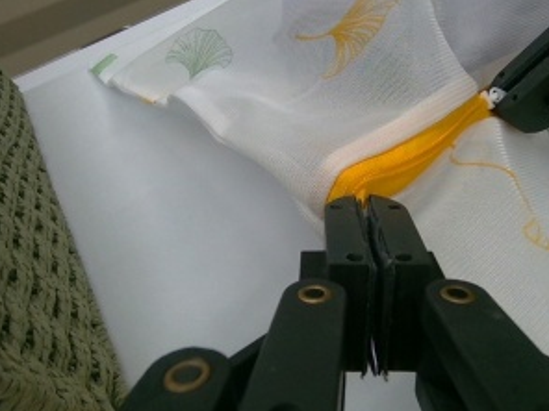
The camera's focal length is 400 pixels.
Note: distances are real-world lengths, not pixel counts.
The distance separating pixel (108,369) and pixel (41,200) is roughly 11cm.
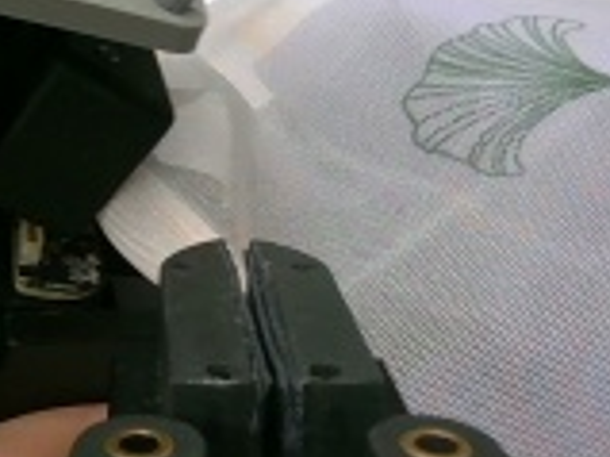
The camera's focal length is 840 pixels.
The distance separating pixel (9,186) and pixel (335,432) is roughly 6cm.
